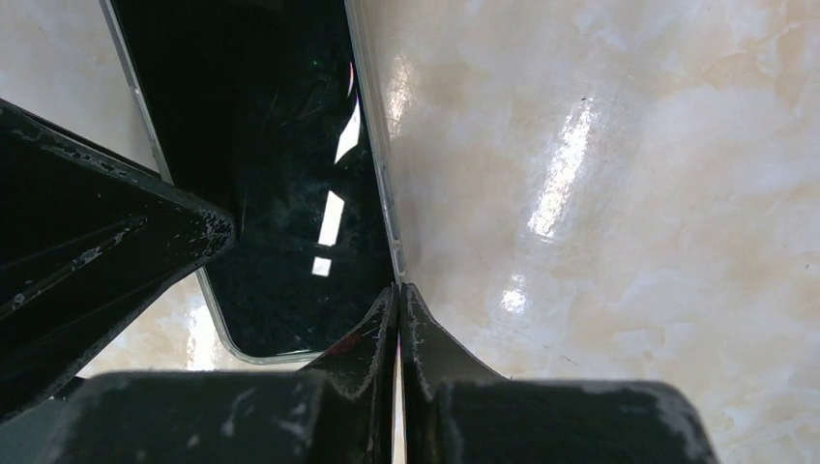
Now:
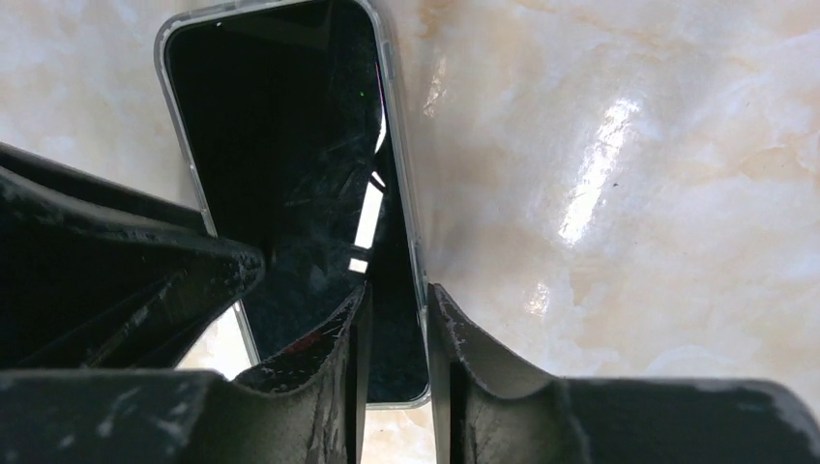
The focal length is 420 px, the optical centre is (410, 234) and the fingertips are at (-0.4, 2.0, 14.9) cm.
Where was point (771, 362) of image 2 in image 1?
[741, 281]
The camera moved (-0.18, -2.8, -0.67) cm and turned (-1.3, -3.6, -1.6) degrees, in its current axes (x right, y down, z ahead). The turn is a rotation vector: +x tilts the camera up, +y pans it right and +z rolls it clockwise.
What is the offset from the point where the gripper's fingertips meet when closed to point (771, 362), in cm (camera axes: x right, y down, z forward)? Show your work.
Same point in image 1: (741, 281)
Lens distortion: small
Corrected for the turn = (741, 281) rotated by (1.3, 3.6, 1.6) degrees = (784, 284)
Disparity in y = 284 - 362 = -78 px
Pixels from centre = 284 - 234 = 50 px
Depth = (focal length · move down - pixels from centre · move ahead) / disparity = (420 · (-2.8) - 50 · (-0.67)) / (-78) = (-1176 - (-33.5)) / (-78) = -1142.5 / (-78) = 14.6 cm
Right of the camera ≈ 12.7 cm
Down from the camera ≈ 4.6 cm
Offset = (right, down, depth) - fingertips = (12.7, 4.6, 14.6) - (-0.4, 2.0, 14.9) = (13.1, 2.6, -0.3) cm
Would closing now pinch that exact spot? no
